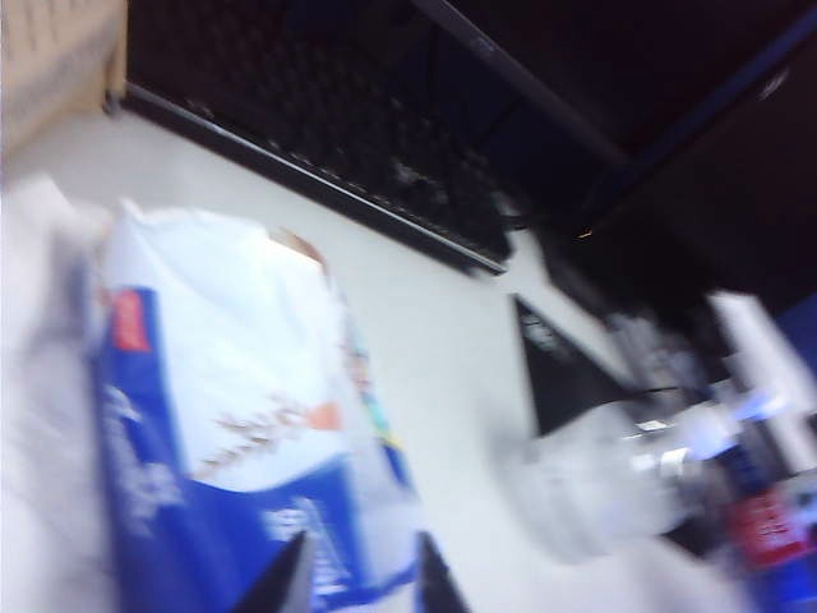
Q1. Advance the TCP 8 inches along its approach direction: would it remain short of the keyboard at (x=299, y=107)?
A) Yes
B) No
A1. A)

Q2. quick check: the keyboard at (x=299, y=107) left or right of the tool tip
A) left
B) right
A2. A)

